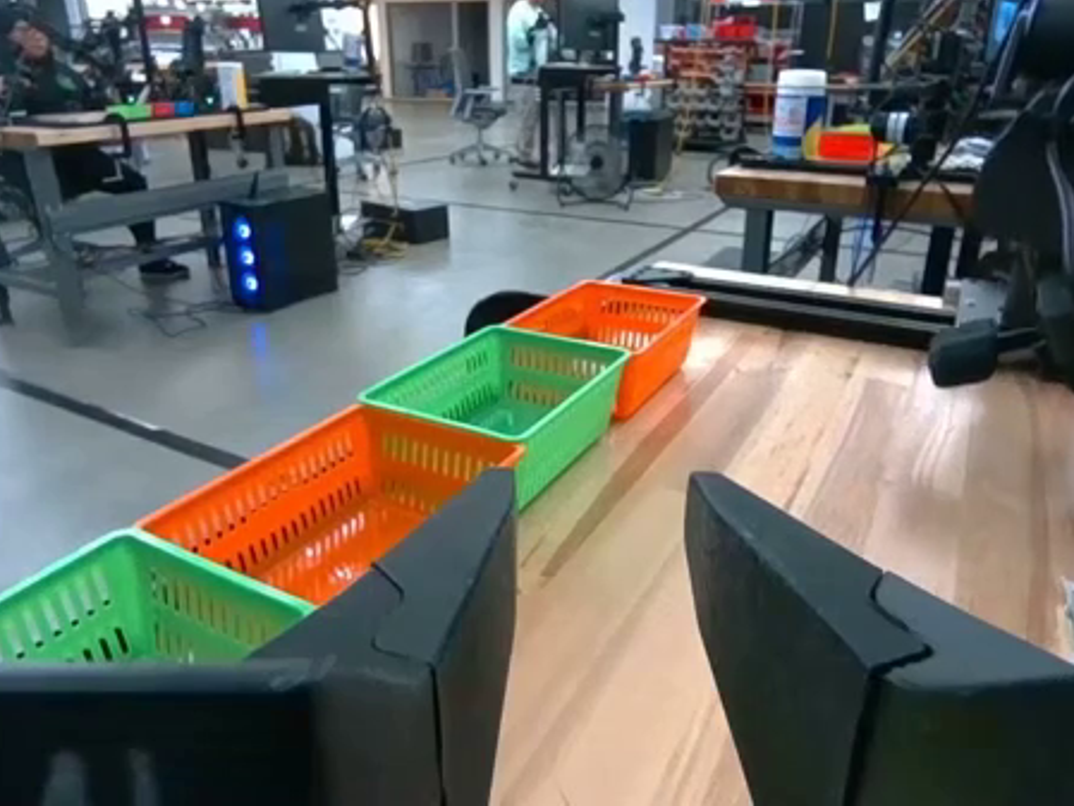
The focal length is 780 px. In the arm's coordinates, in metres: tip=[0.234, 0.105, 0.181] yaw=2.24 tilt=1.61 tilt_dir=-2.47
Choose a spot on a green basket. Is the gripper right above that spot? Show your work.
Green basket: at (132, 601)
Where the gripper would land: below the picture
Offset right in the picture ≈ -0.181 m
Offset up in the picture ≈ 0.179 m
Picture right, in the arm's axes = (cos(yaw), sin(yaw)) = (cos(2.24), sin(2.24)) = (-0.620, 0.784)
Picture up, in the arm's axes = (-sin(yaw), cos(yaw)) = (-0.784, -0.620)
Move = offset right × picture right + offset up × picture up = -0.181 × (-0.620, 0.784) + 0.179 × (-0.784, -0.620) = (-0.028, -0.253) m
Goal = tip + move = (0.234, 0.105) + (-0.028, -0.253) = (0.206, -0.148) m
Length of the move = √((-0.028)² + (-0.253)²) = 0.255 m
Lined up (within 0.02 m)? 0.255 ≥ 0.02, so no
